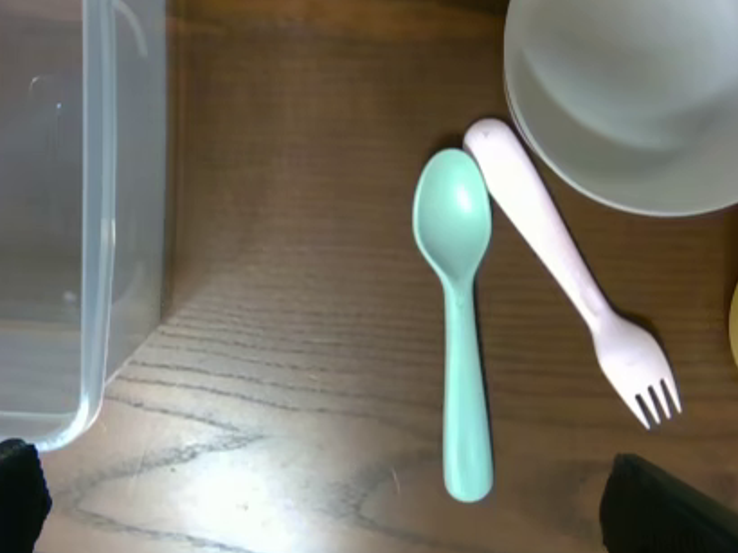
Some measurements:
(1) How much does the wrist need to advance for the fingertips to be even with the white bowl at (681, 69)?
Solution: 18.6 centimetres
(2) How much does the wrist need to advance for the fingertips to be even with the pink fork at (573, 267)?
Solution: 16.4 centimetres
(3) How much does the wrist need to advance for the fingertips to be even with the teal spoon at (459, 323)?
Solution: 16.0 centimetres
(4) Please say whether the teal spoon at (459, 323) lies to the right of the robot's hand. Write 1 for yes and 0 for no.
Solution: 1
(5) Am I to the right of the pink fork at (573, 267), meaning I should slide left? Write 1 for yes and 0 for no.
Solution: 0
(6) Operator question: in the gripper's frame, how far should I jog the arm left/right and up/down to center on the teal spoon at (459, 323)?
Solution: 6.4 centimetres to the right, 5.4 centimetres down
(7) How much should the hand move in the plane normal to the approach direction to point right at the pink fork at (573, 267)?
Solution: 11.2 centimetres to the right, 2.9 centimetres down
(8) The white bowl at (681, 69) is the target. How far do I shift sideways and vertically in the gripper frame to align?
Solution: 15.1 centimetres to the right, 5.2 centimetres up
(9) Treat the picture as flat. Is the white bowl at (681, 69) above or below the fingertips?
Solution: above
